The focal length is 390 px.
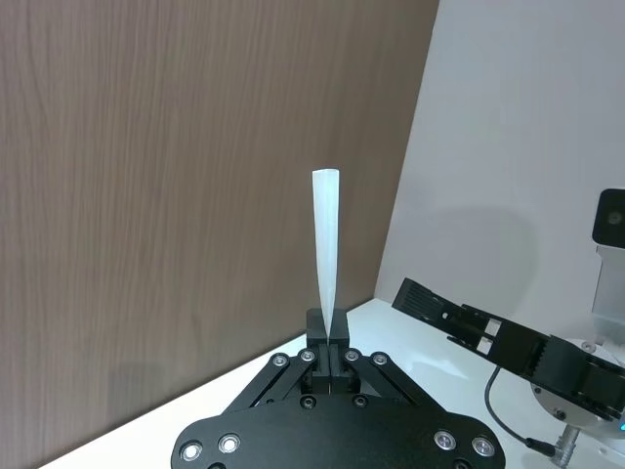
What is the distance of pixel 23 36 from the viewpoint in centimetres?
24.3

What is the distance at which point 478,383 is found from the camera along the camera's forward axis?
614mm

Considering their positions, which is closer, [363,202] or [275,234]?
[275,234]

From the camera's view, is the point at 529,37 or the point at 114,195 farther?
the point at 529,37

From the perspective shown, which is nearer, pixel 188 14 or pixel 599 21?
pixel 188 14

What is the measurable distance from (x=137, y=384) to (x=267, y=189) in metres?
0.260

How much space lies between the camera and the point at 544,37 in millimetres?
621

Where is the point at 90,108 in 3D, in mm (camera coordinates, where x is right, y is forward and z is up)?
(-167, 286, 96)

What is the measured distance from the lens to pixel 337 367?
6.01 inches

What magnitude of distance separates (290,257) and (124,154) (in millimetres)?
289

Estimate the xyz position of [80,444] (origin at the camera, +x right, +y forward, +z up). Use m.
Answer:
(-0.225, 0.369, -0.202)

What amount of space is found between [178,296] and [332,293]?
0.970 ft

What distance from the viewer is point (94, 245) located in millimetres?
321

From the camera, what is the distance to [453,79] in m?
0.710

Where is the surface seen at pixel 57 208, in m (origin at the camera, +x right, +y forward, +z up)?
(-0.193, 0.288, 0.021)

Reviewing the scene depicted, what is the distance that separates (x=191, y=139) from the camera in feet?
1.197

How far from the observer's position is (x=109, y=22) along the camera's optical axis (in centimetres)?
28.0

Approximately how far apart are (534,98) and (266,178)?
1.618ft

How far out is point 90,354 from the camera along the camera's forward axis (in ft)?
1.144

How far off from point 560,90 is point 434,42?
23.7 cm

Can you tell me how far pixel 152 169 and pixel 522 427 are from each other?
0.573 m

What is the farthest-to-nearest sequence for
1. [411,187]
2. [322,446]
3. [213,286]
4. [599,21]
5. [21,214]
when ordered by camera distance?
[411,187] → [599,21] → [213,286] → [21,214] → [322,446]

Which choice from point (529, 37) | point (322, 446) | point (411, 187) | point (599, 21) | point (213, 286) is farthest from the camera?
point (411, 187)
